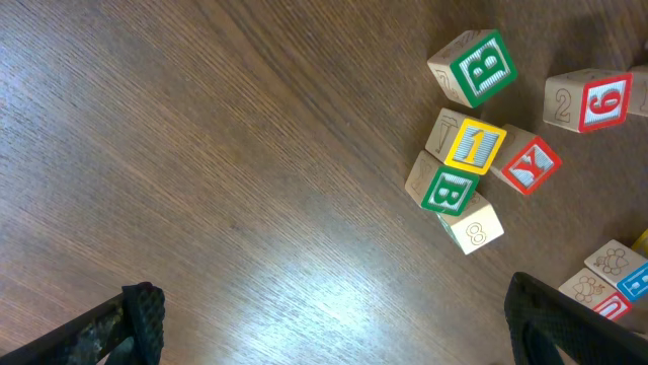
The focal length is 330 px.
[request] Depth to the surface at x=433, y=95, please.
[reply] Roughly 21.0 cm.
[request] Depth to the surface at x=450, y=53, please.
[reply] Roughly 18.5 cm.
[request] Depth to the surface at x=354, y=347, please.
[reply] Roughly 29.7 cm.
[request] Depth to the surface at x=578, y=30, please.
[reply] Roughly 20.3 cm.
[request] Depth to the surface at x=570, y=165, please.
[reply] Roughly 24.2 cm.
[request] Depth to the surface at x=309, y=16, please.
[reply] Roughly 18.4 cm.
